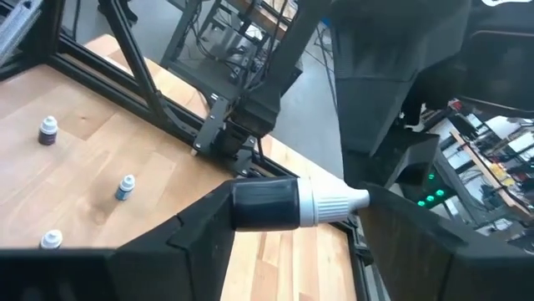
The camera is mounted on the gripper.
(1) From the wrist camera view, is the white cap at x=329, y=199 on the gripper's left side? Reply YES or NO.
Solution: NO
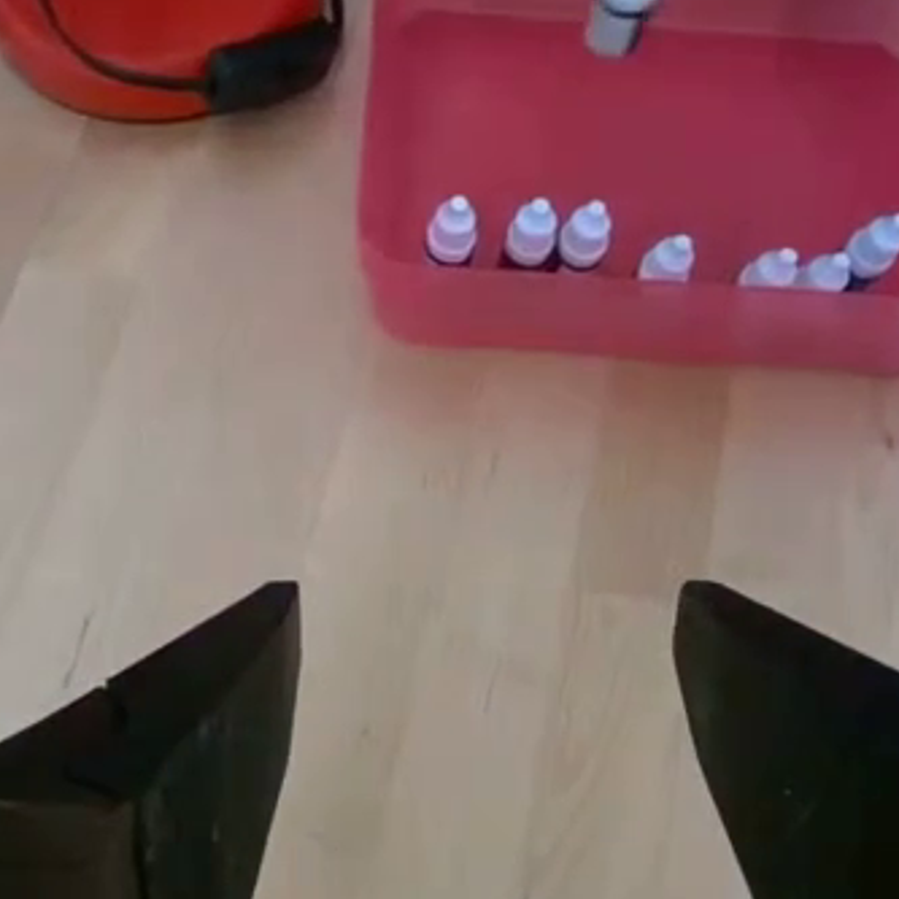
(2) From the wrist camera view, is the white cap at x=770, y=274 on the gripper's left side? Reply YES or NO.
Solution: NO
